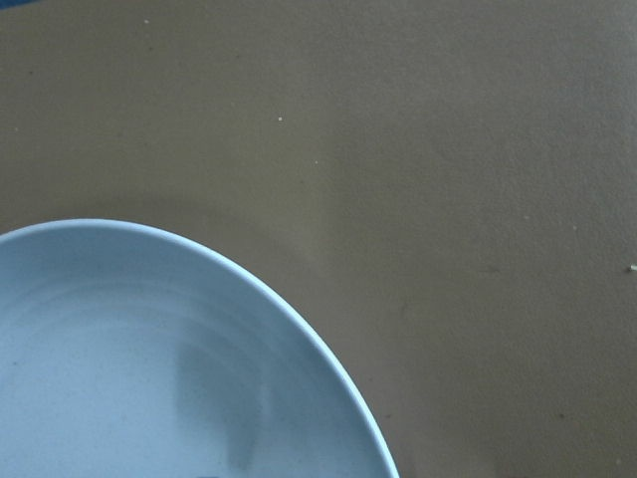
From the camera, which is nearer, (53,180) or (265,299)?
(265,299)

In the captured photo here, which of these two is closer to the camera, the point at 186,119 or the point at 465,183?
the point at 465,183

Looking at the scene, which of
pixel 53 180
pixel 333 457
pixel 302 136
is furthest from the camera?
pixel 53 180

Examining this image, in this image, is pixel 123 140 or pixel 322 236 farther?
pixel 123 140

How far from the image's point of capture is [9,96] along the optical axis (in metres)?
0.20

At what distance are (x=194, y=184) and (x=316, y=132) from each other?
0.05 m

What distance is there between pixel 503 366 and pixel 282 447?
7.8 centimetres

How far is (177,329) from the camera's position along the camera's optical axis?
166 millimetres

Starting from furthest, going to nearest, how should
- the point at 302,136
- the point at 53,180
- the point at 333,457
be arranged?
the point at 53,180, the point at 302,136, the point at 333,457

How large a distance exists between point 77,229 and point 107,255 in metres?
0.01

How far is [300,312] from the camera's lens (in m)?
0.17

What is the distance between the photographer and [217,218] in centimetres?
17.5

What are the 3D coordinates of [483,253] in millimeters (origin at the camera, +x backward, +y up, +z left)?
(-153, -5, -55)

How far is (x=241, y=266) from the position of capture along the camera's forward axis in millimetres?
171

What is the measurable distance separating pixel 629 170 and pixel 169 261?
0.504 feet

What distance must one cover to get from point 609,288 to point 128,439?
17.3 cm

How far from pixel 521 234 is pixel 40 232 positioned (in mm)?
161

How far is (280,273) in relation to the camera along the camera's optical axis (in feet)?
0.55

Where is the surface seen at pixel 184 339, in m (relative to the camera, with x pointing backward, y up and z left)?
(-0.166, -0.037, 0.048)

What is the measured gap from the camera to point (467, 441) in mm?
150

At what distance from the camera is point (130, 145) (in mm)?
185

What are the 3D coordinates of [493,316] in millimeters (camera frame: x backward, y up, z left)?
(-151, -26, -57)

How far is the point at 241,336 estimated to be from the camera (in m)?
0.16
